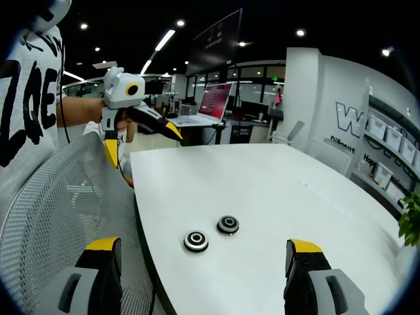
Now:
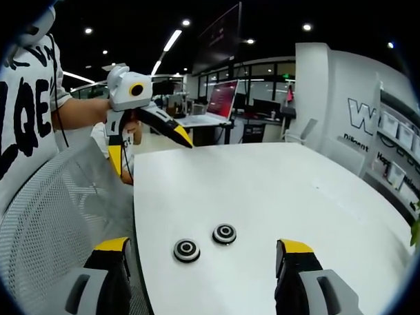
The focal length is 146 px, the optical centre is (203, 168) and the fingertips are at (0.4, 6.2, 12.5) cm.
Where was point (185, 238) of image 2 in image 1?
[194, 230]
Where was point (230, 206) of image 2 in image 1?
[229, 200]
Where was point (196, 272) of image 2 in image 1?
[206, 262]
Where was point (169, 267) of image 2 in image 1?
[180, 257]
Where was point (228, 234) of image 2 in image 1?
[232, 225]
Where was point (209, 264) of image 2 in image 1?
[217, 253]
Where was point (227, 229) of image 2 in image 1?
[230, 220]
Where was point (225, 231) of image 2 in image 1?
[229, 222]
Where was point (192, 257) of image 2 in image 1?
[202, 247]
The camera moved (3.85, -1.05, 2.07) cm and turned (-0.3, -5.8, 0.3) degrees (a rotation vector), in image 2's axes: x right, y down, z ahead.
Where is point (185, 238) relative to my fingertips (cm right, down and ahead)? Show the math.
Match in image 1: (194, 230)
Lens distortion: small
Corrected for the turn = (194, 230) rotated by (0.3, 5.8, -0.3) degrees = (209, 229)
Parallax in x = 209 − 185 = 24 px
Pixels from centre = 209 − 203 = 6 px
Depth = (focal length × move right − pixels from centre × move ahead) ÷ parallax = (146 × 3.85 − 6 × 2.07) ÷ 24 = (562.1 − 12.42) ÷ 24 = 549.68 ÷ 24 = 22.9 cm
Right of the camera ≈ -3.2 cm
Down from the camera ≈ 12.0 cm
From the fingertips = (right, down, depth) − fingertips = (-3.2, 12.0, 22.9) − (0.4, 6.2, 12.5) = (-3.6, 5.8, 10.4) cm
Between the fingers? no
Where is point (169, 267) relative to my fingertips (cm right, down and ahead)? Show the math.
Match in image 1: (180, 257)
Lens distortion: too large to triangulate
Estimated depth ≈ 18.9 cm
Right of the camera ≈ -5.5 cm
Down from the camera ≈ 15.8 cm
From the fingertips = (right, down, depth) − fingertips = (-5.5, 15.8, 18.9) − (0.4, 6.2, 12.5) = (-5.9, 9.6, 6.4) cm
Between the fingers? no
